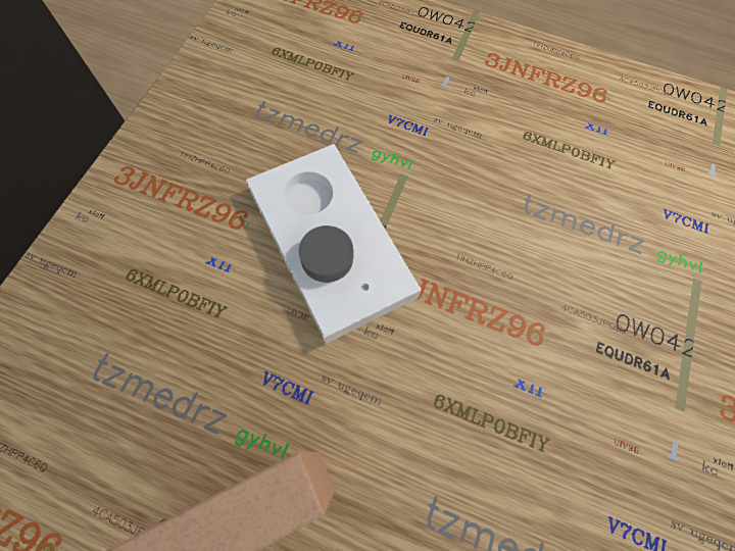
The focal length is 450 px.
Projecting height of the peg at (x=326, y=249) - 0.4in
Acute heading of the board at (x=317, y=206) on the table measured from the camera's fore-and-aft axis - 33 degrees
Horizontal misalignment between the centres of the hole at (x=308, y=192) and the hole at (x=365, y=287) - 2.7in
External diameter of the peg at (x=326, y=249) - 1.2in
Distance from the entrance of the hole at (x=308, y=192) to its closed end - 0.4in
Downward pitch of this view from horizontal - 69 degrees
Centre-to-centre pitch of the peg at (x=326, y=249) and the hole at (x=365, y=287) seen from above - 1.1in
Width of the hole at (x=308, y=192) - 1.2in
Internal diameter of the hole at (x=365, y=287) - 0.2in
